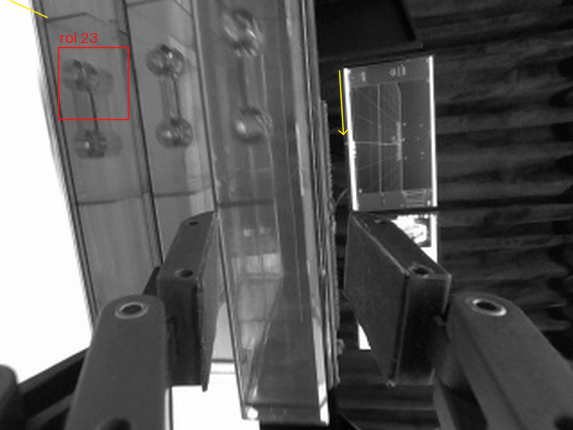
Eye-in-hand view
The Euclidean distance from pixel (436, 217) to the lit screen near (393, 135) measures 0.36 meters.
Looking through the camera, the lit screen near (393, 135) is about 1.51 meters away.
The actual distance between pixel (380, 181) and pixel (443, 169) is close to 0.39 meters.
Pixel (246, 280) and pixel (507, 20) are 1.92 meters apart.
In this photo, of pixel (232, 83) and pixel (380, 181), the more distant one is pixel (380, 181).
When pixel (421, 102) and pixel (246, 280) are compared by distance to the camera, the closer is pixel (246, 280).
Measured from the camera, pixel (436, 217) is 1.55 meters away.
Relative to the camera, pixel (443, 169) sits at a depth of 1.76 meters.
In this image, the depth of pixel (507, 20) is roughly 1.63 meters.
